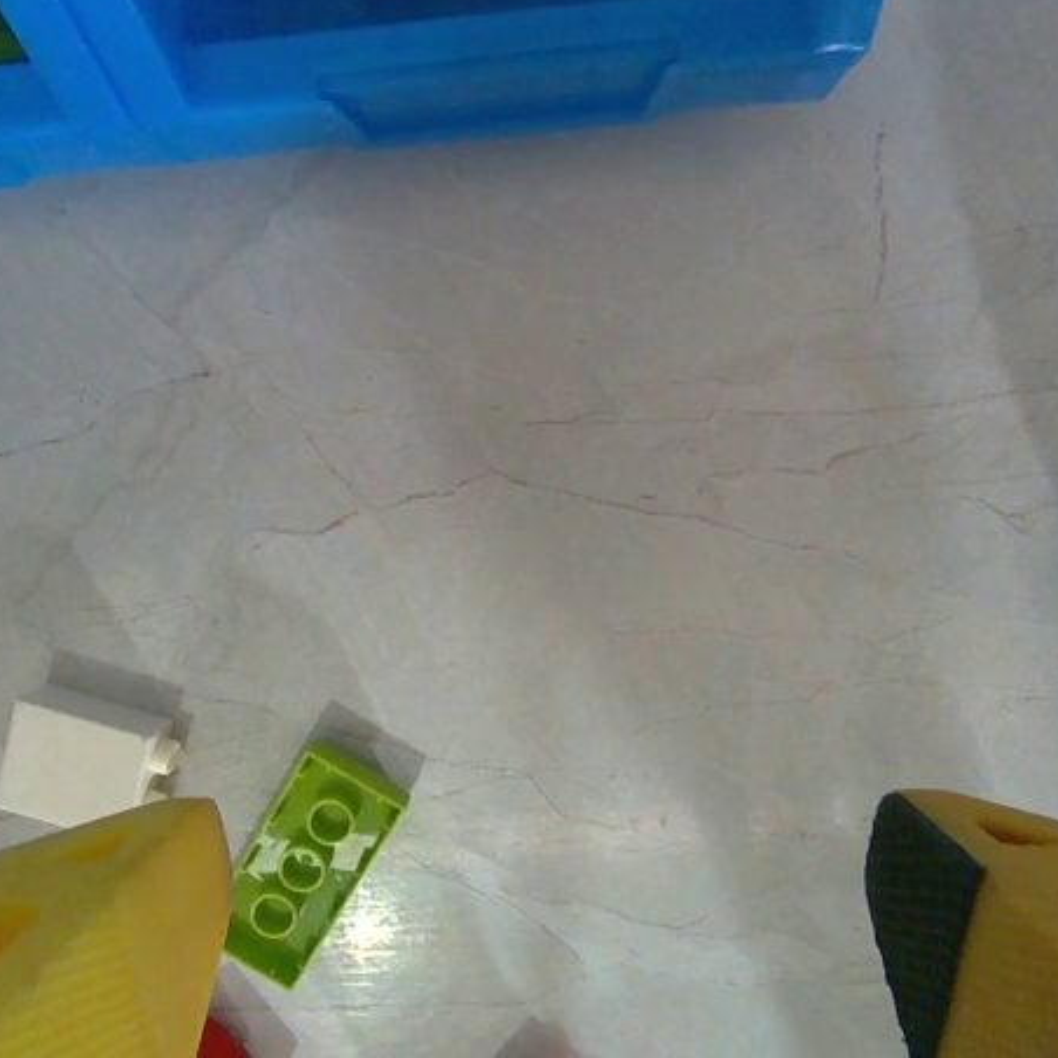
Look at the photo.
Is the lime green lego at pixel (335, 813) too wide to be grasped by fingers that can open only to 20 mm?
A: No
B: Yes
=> B
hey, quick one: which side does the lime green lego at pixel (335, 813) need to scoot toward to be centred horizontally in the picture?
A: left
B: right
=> B
